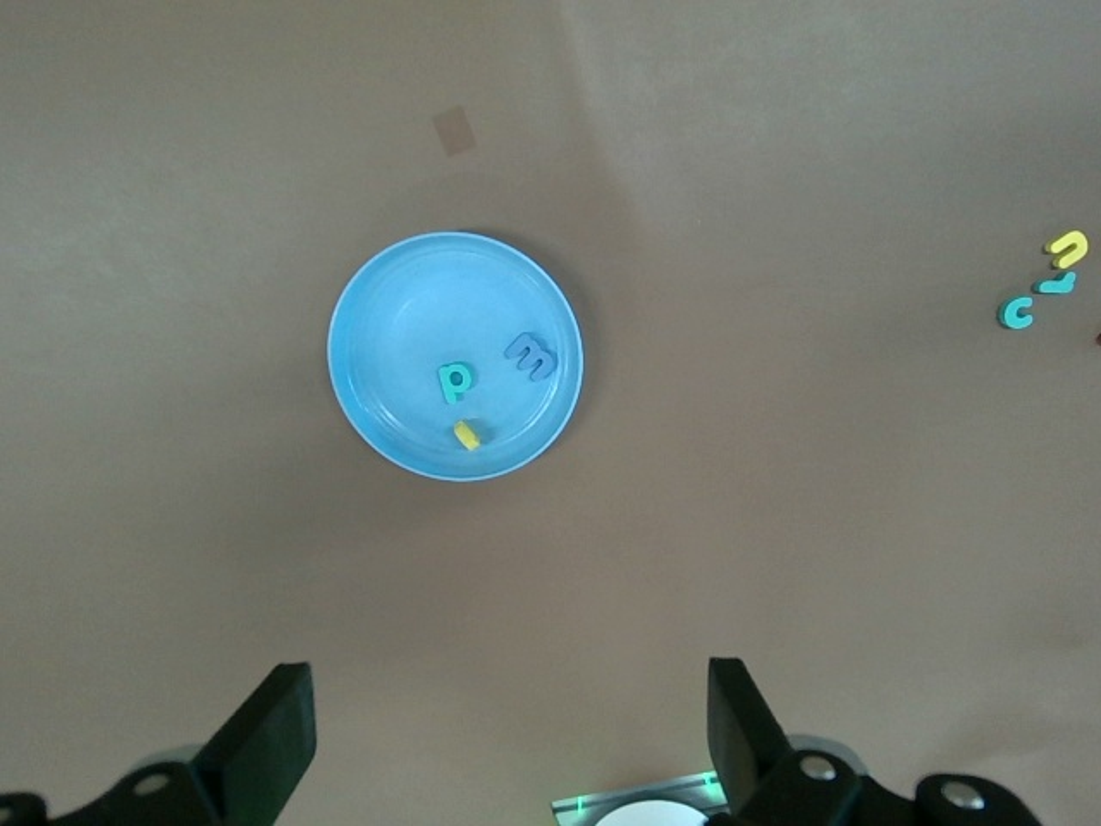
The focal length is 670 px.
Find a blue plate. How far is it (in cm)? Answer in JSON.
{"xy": [430, 317], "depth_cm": 52.6}
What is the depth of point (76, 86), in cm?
47.8
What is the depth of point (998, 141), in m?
0.486
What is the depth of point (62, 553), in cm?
60.2
